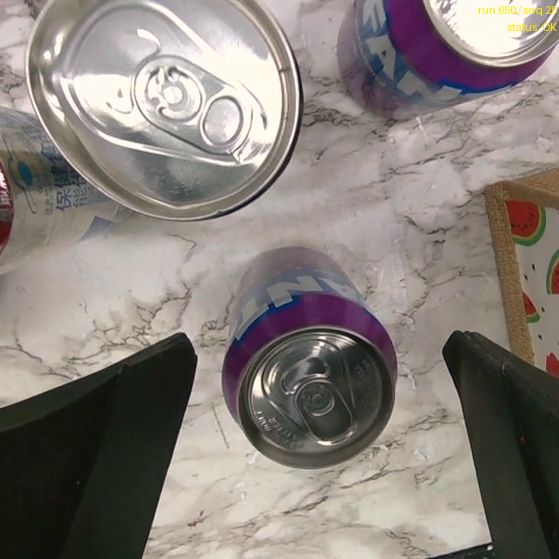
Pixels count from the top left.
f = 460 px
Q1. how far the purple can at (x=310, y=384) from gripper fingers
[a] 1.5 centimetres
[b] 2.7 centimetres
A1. a

